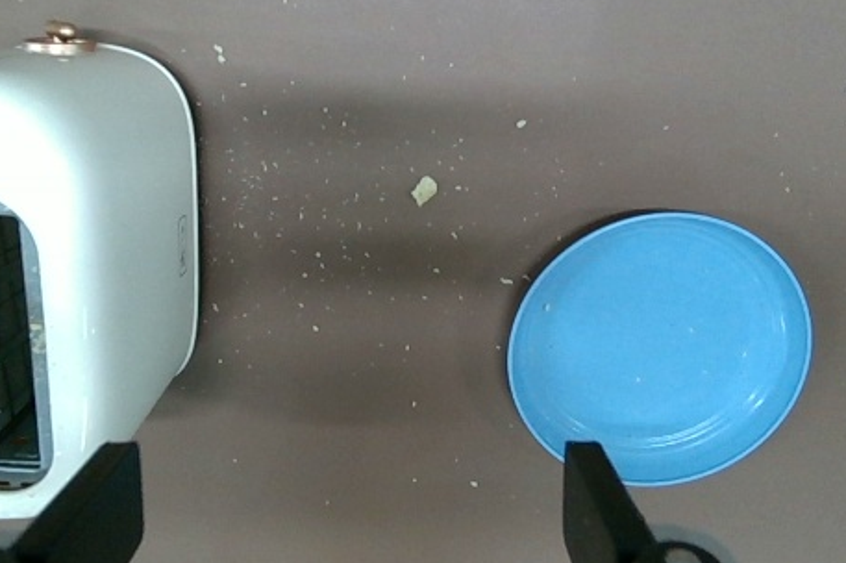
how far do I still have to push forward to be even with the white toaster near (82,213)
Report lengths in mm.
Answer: 156 mm
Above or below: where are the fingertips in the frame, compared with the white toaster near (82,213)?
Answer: below
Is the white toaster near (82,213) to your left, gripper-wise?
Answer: yes
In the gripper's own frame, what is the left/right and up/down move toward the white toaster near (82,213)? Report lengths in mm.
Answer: left 131 mm and up 36 mm
